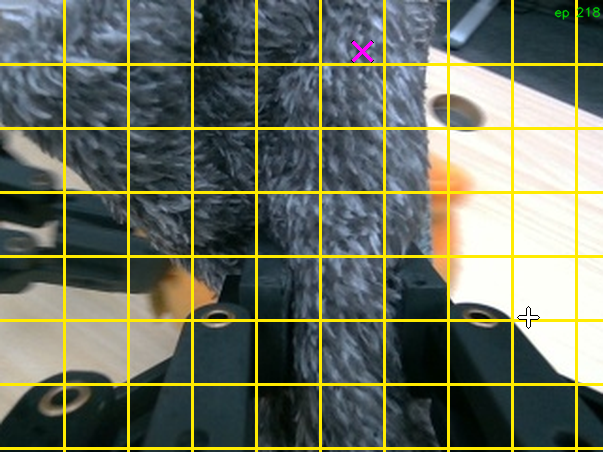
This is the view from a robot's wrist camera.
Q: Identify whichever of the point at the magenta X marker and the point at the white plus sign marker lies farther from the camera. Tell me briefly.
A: the point at the white plus sign marker
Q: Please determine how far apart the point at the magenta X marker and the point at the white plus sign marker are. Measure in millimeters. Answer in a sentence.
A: That's roughly 252 millimeters.
